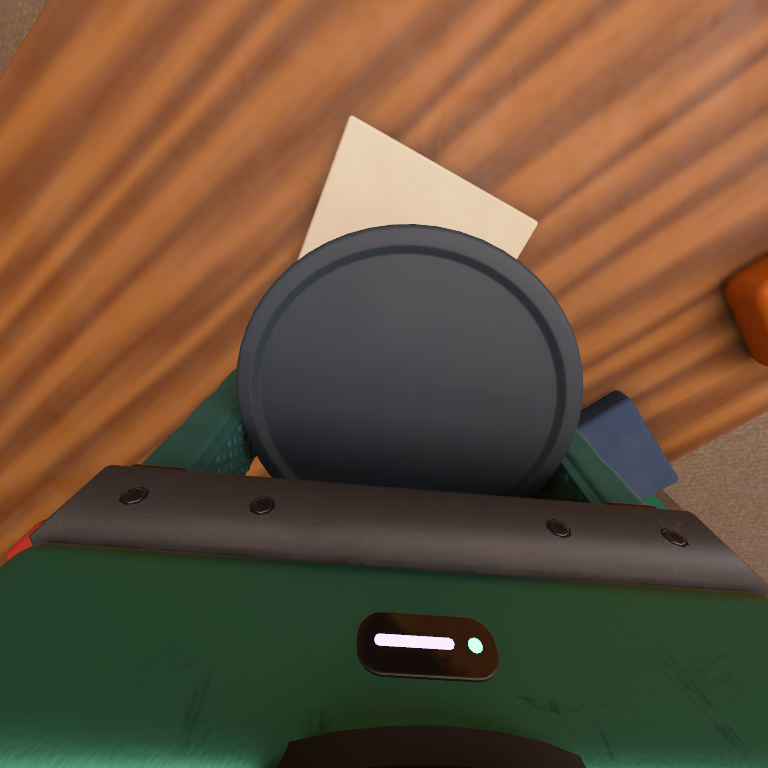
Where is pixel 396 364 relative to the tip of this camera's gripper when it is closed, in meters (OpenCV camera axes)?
(0.001, 0.005, -0.101)

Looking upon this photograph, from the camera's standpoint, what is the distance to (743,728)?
0.146 feet

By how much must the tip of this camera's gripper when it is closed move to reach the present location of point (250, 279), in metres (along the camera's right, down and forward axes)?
(-0.131, -0.090, 0.142)

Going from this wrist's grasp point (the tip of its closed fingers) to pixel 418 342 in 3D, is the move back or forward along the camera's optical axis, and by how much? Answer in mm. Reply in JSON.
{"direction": "back", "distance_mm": 104}

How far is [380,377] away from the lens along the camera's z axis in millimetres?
109

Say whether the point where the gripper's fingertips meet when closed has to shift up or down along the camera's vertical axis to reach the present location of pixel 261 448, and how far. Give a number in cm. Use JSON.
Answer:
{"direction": "down", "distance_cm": 3.2}

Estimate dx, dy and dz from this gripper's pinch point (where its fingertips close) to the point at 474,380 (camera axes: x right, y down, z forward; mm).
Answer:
(23, 10, -101)

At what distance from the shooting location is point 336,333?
105 millimetres

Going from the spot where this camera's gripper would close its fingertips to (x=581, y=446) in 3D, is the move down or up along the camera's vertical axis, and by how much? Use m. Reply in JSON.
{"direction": "down", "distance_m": 0.032}

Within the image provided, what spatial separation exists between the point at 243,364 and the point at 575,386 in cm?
9.7

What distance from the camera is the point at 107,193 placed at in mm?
319

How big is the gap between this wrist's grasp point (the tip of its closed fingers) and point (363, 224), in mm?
169

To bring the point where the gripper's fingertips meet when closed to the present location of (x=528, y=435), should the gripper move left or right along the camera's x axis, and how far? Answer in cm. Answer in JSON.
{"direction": "right", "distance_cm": 4.1}

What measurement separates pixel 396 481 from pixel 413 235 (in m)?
0.077

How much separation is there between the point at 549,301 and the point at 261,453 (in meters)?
0.098

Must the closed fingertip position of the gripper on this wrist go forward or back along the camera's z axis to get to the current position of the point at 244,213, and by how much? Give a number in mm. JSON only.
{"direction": "forward", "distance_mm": 118}

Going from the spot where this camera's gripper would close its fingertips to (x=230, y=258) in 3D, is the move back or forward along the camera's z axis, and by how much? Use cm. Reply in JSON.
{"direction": "forward", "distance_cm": 13.4}

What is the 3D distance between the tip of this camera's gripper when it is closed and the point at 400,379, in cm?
10.0

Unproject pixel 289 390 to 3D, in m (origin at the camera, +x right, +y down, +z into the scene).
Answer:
(-0.029, 0.002, 0.113)

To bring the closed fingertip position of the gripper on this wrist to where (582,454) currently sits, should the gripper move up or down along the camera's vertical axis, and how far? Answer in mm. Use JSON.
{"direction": "down", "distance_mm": 34}
